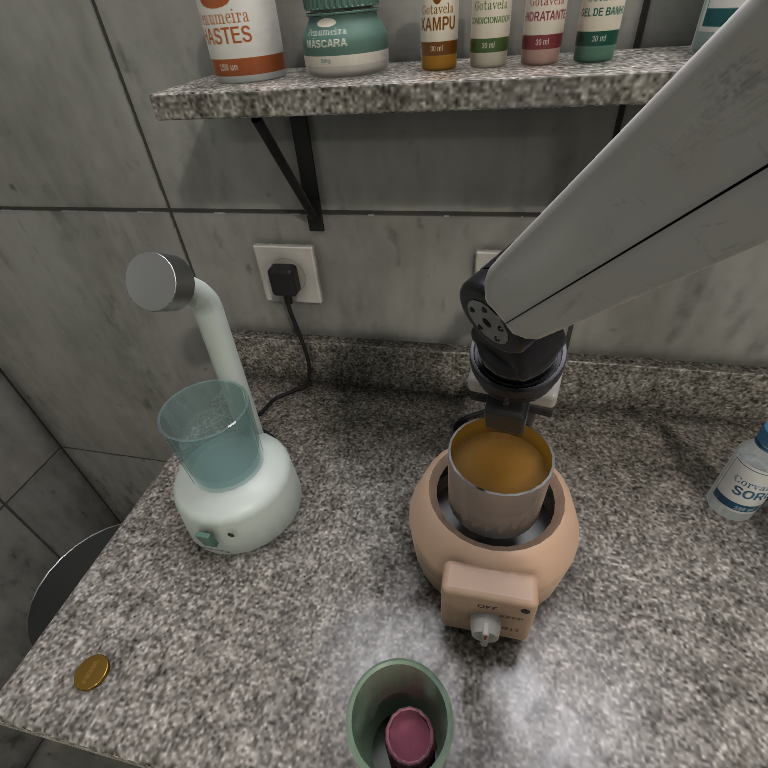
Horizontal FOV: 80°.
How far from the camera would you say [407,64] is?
1.388 feet

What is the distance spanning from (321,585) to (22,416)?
87.9 cm

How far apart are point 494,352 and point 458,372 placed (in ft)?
1.102

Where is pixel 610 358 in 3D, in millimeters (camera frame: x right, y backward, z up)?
(296, -597, 33)

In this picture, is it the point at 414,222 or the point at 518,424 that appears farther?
the point at 414,222

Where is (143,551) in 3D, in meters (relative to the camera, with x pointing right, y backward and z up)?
(-0.273, -0.519, -0.190)

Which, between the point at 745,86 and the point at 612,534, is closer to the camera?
the point at 745,86

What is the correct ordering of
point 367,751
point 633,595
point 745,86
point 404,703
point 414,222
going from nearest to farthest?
1. point 745,86
2. point 367,751
3. point 404,703
4. point 633,595
5. point 414,222

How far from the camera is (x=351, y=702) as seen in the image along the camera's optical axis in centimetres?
31.2

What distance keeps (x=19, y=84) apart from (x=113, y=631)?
0.624 metres

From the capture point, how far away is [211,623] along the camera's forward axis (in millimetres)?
453

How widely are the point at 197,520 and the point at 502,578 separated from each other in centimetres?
30.9

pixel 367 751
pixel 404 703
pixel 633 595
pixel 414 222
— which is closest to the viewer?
pixel 367 751

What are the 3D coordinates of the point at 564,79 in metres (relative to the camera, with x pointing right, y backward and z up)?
(0.127, -0.321, 0.214)

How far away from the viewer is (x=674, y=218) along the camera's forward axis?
0.122 metres

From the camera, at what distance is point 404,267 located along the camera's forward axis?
23.03 inches

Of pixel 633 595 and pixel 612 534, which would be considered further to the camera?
pixel 612 534

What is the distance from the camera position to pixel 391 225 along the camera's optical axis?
0.552m

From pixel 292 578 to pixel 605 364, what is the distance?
18.10 inches

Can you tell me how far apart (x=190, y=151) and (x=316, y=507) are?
45.1 cm

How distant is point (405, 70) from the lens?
1.288ft

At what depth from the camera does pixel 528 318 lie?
0.222 meters

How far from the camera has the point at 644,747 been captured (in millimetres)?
358
